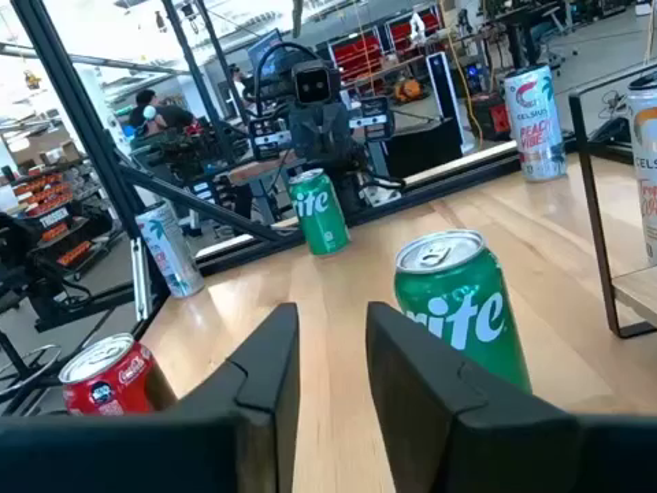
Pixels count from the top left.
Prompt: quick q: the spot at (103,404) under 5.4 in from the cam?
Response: No.

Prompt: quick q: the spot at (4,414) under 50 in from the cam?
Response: No.

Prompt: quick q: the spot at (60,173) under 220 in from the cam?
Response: Yes.

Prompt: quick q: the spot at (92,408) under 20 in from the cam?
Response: Yes.

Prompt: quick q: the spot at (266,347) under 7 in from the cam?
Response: Yes.

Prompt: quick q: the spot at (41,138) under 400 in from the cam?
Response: Yes.

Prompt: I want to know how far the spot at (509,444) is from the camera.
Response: Looks like 1.9 in.

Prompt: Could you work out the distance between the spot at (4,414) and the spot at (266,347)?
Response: approx 122.5 in

